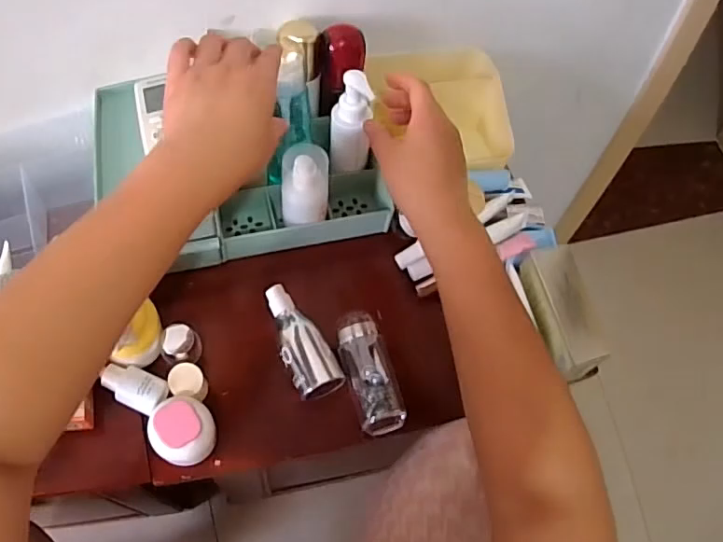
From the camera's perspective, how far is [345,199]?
2.114 feet

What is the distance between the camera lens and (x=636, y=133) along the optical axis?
0.864 metres

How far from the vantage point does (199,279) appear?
588mm

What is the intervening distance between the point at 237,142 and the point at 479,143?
1.469 ft

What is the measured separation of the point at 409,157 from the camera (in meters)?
0.439

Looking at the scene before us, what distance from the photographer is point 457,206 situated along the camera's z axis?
434 millimetres

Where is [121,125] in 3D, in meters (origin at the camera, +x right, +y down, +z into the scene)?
(-0.238, -0.150, 0.529)

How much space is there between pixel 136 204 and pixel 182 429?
216 mm

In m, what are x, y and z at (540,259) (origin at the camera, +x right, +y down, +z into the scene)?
(0.179, -0.012, 0.553)

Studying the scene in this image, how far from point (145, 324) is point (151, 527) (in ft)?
1.891

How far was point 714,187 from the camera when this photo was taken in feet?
4.650

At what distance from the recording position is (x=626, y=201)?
1351mm

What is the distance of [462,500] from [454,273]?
0.702 feet

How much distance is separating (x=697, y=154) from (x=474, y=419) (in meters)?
1.486

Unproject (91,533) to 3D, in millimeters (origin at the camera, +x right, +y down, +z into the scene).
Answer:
(-458, 460, 841)

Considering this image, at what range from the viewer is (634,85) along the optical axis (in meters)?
0.753

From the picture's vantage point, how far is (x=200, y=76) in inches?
14.75

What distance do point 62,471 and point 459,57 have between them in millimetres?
644
